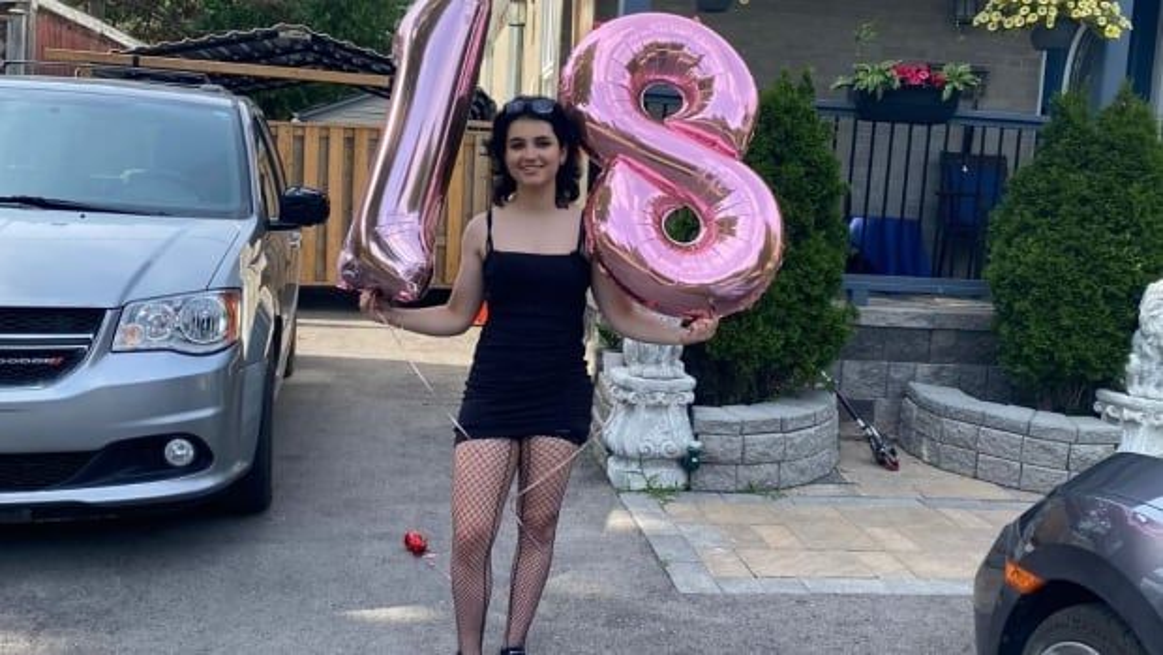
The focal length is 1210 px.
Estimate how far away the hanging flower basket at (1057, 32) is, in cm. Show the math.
Edge pixels: (1030, 41), (1079, 25)
Real size ≈ 33.0 cm
Apparent size = √((1079 − 1030)² + (41 − 25)²) = 52 px
Depth = focal length × real size ÷ apparent size = 1210 × 33.0 ÷ 52 = 767.9 cm
